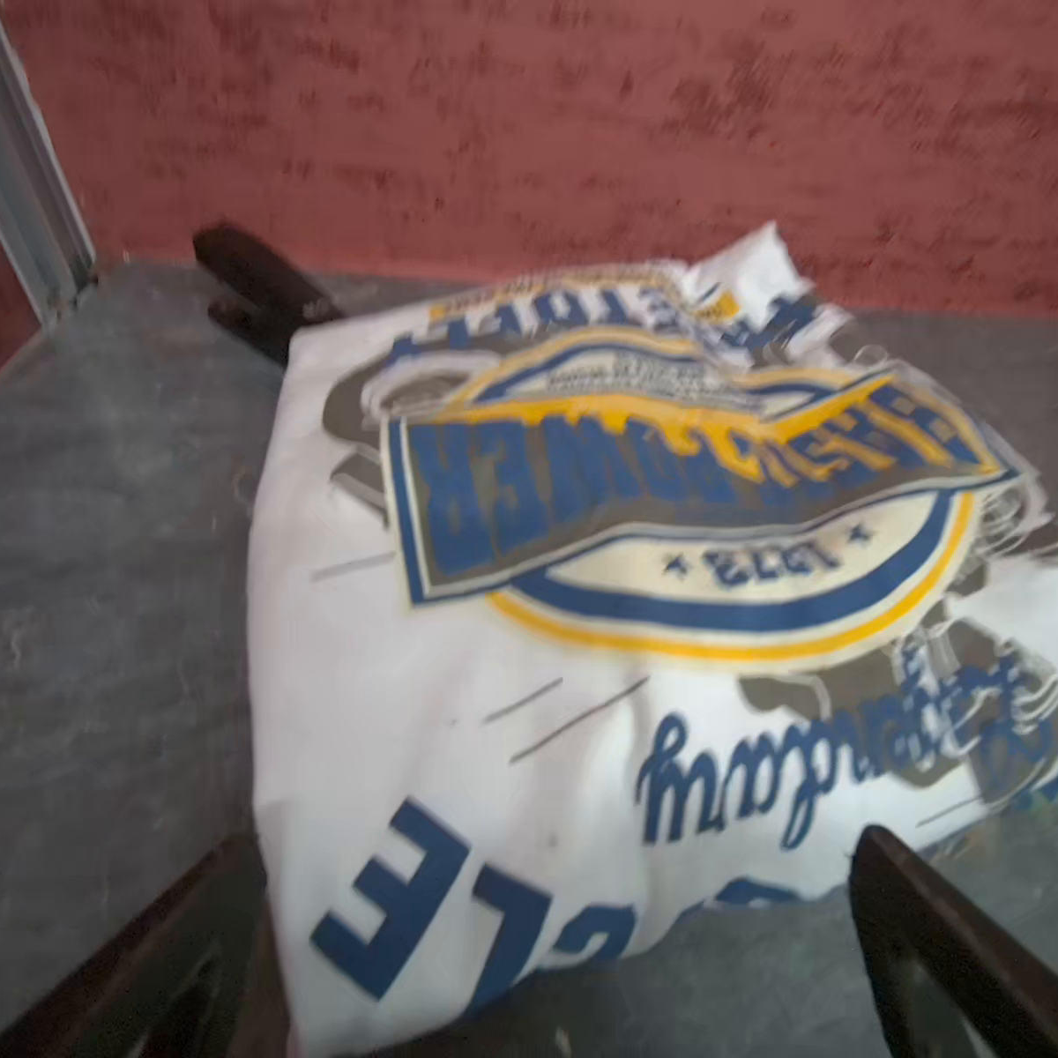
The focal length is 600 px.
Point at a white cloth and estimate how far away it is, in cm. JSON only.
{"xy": [677, 607], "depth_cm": 13.7}
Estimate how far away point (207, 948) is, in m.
0.080
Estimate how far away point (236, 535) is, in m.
0.238
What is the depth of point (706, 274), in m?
0.271
